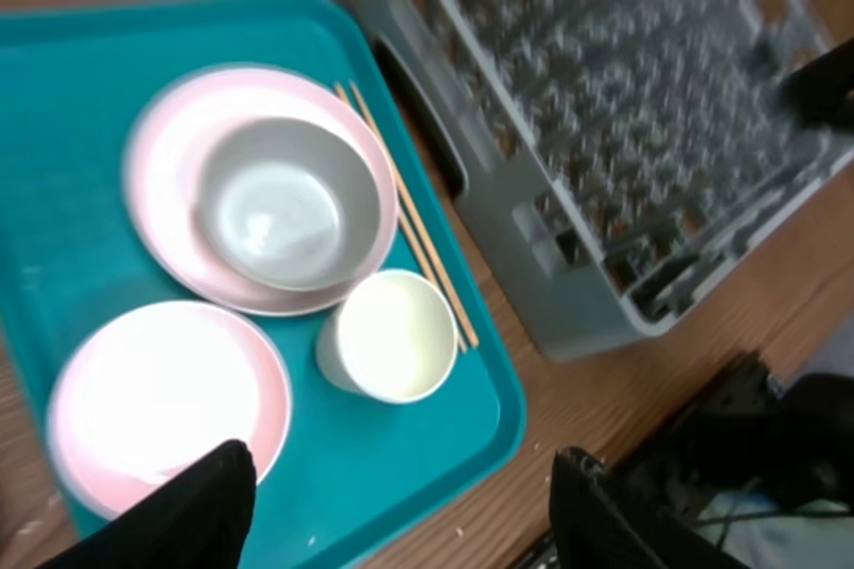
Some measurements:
Q1. For my lab report, what is the width of the small white round cup @ (388, 337)?
A1. Best guess: 3.1 in.

Q2. The teal plastic serving tray is how far from the camera?
A2. The camera is 13.1 in from the teal plastic serving tray.

Q3. camera to the small white round cup @ (388, 337) distance pls
A3. It's about 12.6 in away.

